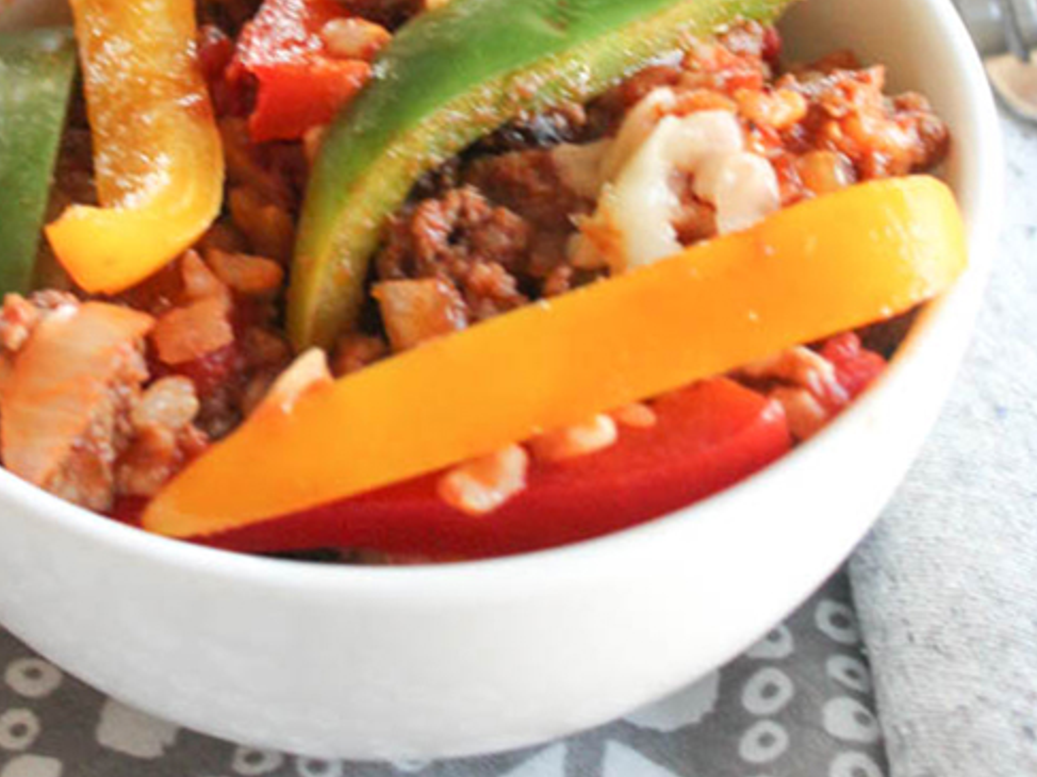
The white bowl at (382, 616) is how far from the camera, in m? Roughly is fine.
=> The white bowl at (382, 616) sits about 0.40 meters away.
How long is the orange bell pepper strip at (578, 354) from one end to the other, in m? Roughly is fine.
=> Estimated 0.10 meters.
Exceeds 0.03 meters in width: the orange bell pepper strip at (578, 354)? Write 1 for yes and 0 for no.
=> 0
